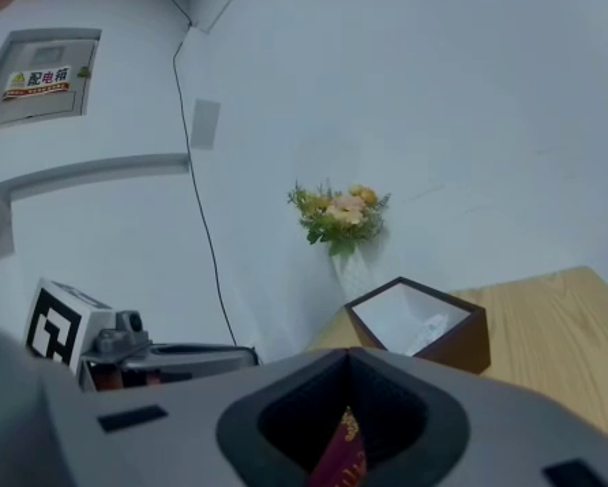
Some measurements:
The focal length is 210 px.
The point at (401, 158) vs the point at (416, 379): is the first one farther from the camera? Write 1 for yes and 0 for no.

1

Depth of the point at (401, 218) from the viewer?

The depth is 0.414 m.

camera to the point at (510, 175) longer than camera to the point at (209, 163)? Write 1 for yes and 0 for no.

0

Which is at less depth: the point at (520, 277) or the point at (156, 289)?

It looks like the point at (520, 277) is nearer.

